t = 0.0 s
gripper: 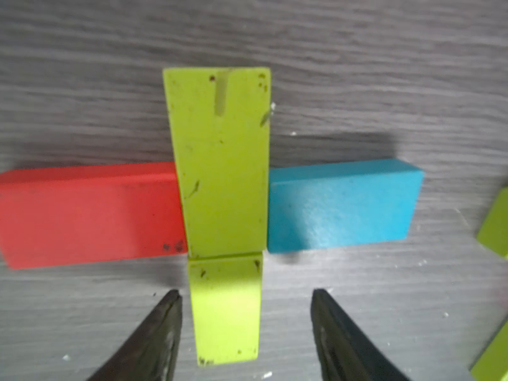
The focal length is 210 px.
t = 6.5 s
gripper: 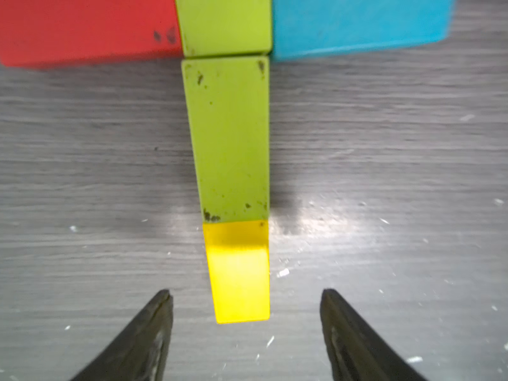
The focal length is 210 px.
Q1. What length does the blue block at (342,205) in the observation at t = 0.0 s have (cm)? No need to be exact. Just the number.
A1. 6

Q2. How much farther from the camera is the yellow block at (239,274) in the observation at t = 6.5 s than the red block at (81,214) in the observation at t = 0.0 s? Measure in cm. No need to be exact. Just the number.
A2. 3

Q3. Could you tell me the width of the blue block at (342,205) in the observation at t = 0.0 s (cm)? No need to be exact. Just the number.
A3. 3

